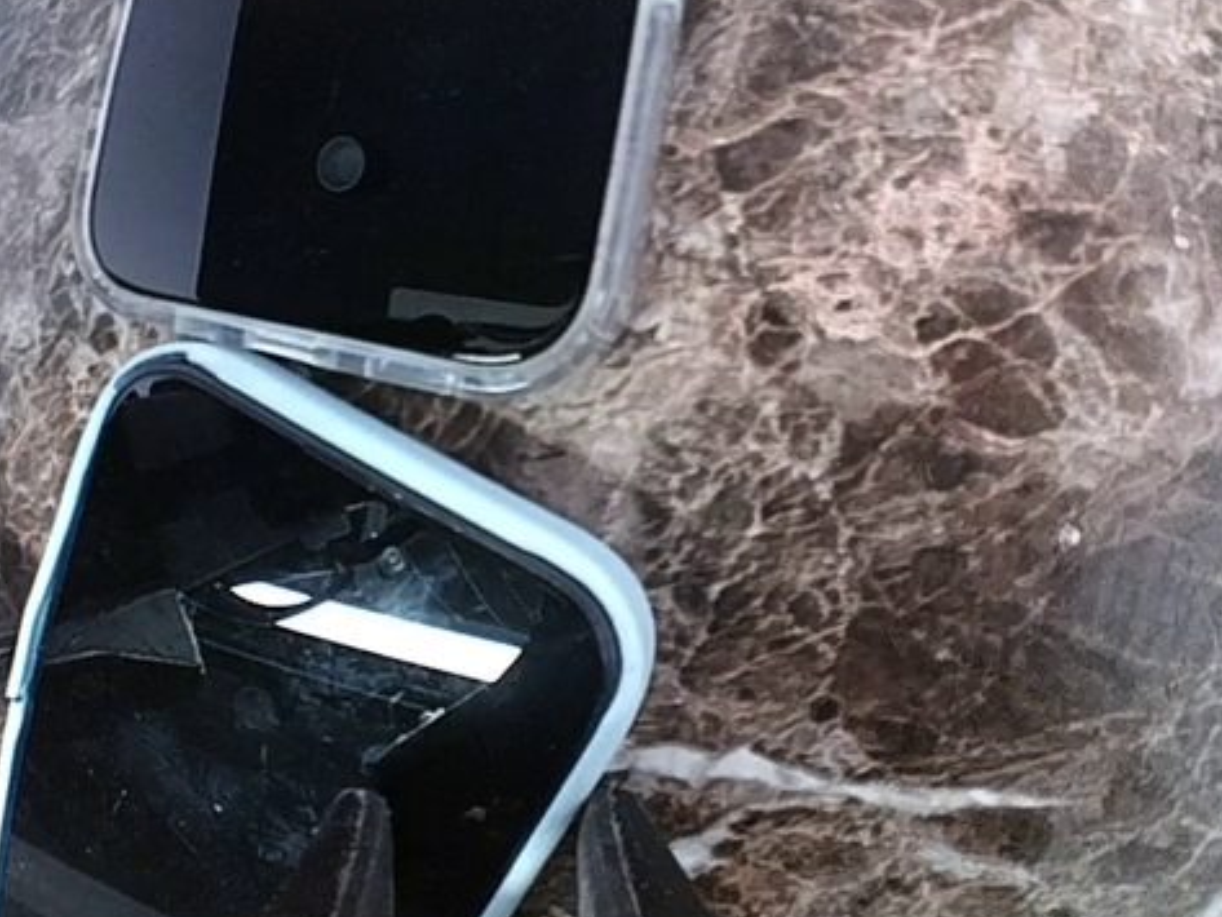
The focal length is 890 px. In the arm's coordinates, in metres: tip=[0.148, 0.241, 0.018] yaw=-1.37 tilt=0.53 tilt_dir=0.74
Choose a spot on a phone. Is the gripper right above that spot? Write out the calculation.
Phone: at (370, 164)
Going straight down, the gripper lands at: (486, 827)
Gap right in the image ≈ -0.013 m
Gap up in the image ≈ 0.076 m
Image right, in the arm's axes = (cos(yaw), sin(yaw)) = (cos(-1.37), sin(-1.37)) = (0.199, -0.980)
Image up, in the arm's axes = (-sin(yaw), cos(yaw)) = (0.980, 0.199)
Move = gap right × image right + gap up × image up = -0.013 × (0.199, -0.980) + 0.076 × (0.980, 0.199) = (0.072, 0.028) m
New position = tip + move = (0.148, 0.241) + (0.072, 0.028) = (0.220, 0.269) m
Length of the move = √(0.072² + 0.028²) = 0.077 m
Lined up (within 0.02 m)? 0.077 ≥ 0.02, so no
